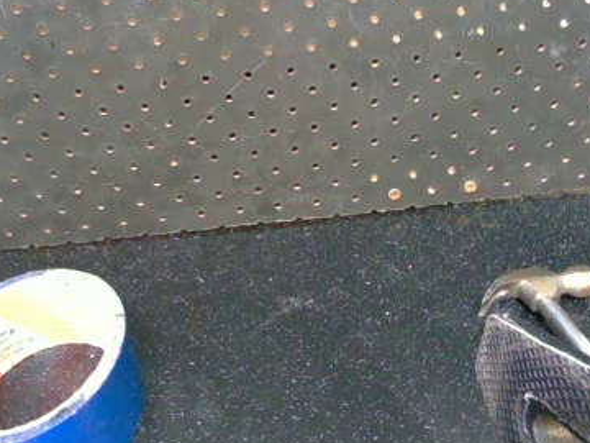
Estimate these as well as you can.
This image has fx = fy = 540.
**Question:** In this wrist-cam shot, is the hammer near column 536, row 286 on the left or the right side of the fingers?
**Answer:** right

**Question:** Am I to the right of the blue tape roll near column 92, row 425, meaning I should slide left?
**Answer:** Yes.

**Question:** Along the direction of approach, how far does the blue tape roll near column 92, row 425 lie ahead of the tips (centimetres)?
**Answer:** 5.9

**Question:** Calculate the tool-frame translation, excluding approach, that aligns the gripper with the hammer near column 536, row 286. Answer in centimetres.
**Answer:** 15.5 right; 11.3 down

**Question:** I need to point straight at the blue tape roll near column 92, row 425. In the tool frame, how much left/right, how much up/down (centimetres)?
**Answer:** 5.4 left; 11.4 down

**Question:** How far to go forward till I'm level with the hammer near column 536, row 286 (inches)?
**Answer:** 5.5

